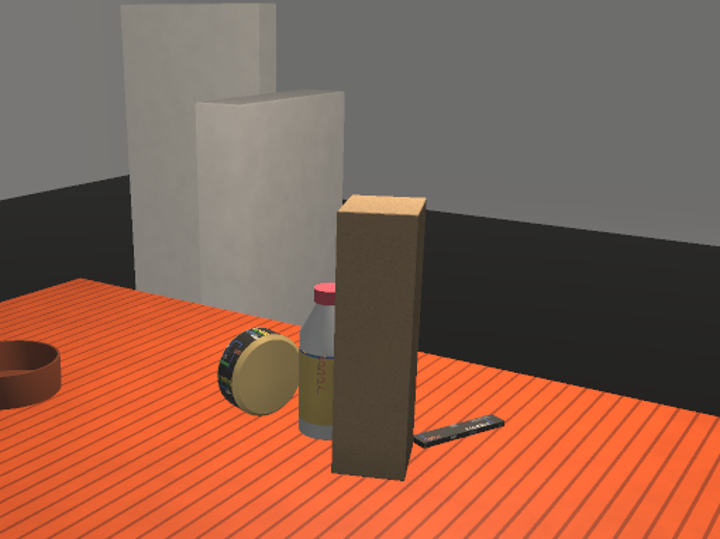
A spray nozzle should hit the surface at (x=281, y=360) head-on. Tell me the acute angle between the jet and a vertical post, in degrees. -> 90°
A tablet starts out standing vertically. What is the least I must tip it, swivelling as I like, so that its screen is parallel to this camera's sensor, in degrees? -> 15°
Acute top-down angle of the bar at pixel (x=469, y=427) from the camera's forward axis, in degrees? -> 55°
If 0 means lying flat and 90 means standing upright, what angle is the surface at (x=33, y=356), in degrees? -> 88°
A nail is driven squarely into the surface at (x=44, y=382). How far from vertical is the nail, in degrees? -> 88°
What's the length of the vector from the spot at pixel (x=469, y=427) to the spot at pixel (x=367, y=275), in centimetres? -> 22.8 cm
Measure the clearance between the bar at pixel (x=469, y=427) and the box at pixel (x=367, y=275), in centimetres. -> 0.6 cm
